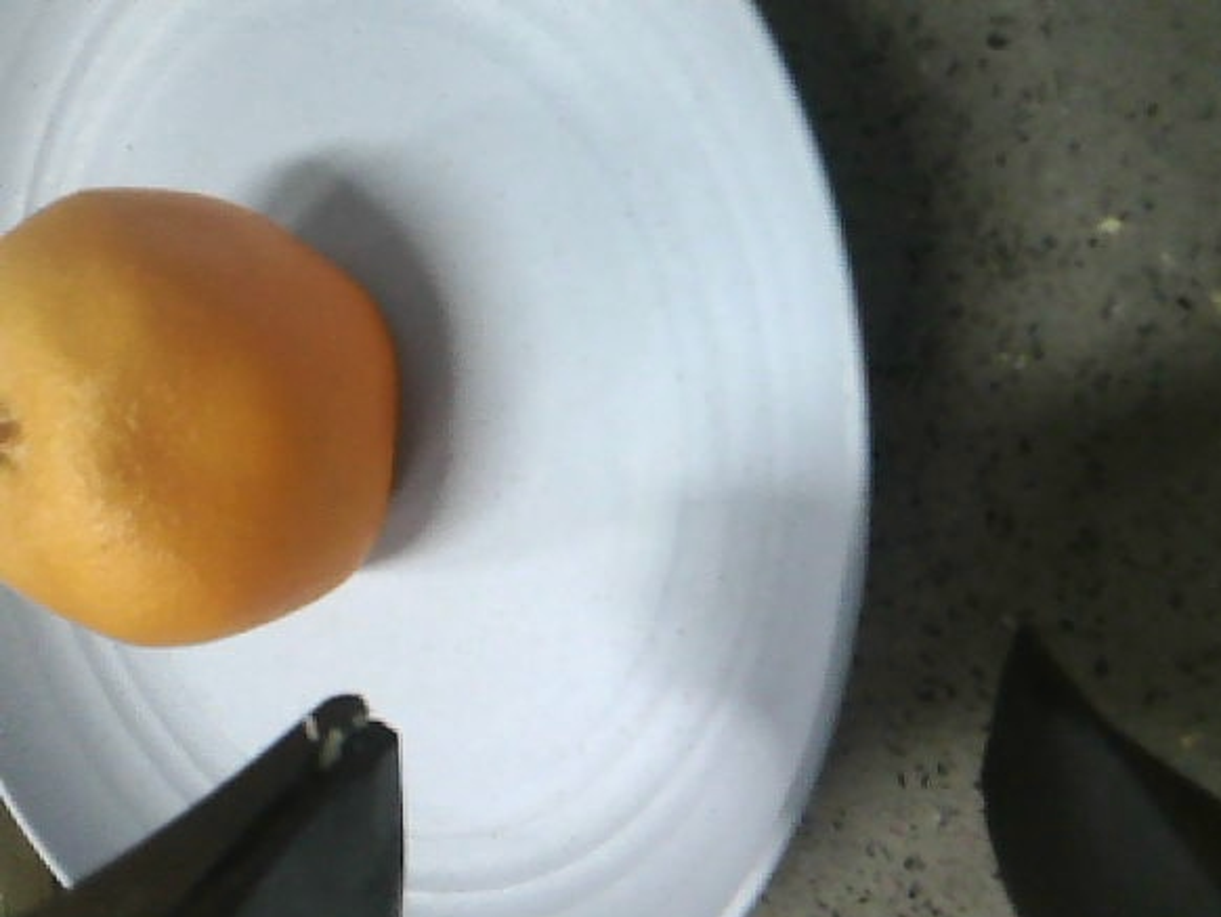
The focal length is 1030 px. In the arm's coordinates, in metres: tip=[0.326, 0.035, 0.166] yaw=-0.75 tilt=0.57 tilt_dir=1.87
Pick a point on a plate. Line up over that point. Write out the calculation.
Plate: pixel (594, 620)
Going straight down, the gripper lands at: (784, 699)
Offset right in the picture ~ -0.044 m
Offset up in the picture ~ 0.002 m
Picture right, in the arm's axes = (cos(yaw), sin(yaw)) = (cos(-0.75), sin(-0.75)) = (0.732, -0.682)
Picture up, in the arm's axes = (-sin(yaw), cos(yaw)) = (0.682, 0.732)
Move = offset right * picture right + offset up * picture up = -0.044 * (0.732, -0.682) + 0.002 * (0.682, 0.732) = (-0.031, 0.031) m
Target = tip + move = (0.326, 0.035) + (-0.031, 0.031) = (0.295, 0.066) m
Distance to move = sqrt((-0.031)**2 + 0.031**2) = 0.044 m
Lined up before moving (within 0.02 m)? 0.044 >= 0.02, so no
